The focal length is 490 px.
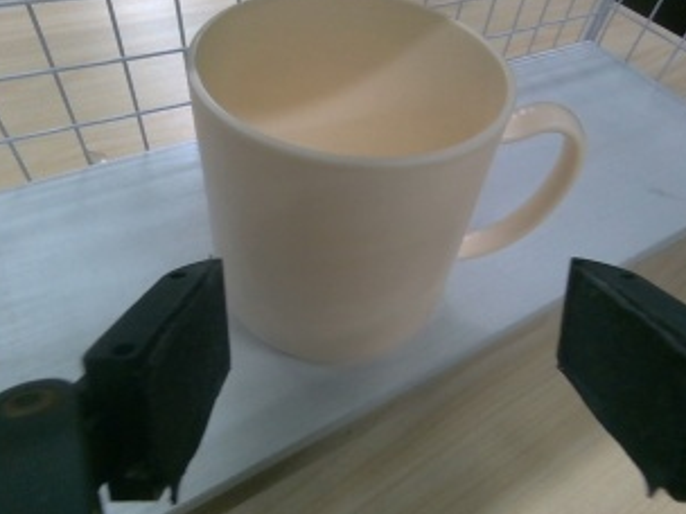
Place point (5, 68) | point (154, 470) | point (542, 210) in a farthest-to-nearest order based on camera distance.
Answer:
1. point (5, 68)
2. point (542, 210)
3. point (154, 470)

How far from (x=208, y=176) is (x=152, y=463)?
78mm

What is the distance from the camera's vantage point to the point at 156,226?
20.1cm

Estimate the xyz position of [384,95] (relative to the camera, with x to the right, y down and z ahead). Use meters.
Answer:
(0.014, -0.054, 0.163)

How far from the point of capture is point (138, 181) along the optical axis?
0.708 ft

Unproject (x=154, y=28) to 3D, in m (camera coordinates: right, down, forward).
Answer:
(-0.127, -0.154, 0.329)

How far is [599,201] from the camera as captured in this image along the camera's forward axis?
0.779 feet

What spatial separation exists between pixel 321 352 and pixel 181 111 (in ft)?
0.574

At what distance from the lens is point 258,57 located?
0.476 feet

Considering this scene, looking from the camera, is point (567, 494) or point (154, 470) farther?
point (567, 494)

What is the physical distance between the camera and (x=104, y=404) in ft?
0.218

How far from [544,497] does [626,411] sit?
0.339ft

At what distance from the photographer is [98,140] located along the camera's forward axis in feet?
0.823

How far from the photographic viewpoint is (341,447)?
16.7 cm

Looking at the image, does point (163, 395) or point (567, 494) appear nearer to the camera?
point (163, 395)

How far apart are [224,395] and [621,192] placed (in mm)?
212

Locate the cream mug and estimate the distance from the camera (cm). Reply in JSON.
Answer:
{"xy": [353, 167], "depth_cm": 10.1}

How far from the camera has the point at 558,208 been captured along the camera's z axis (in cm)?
23.1
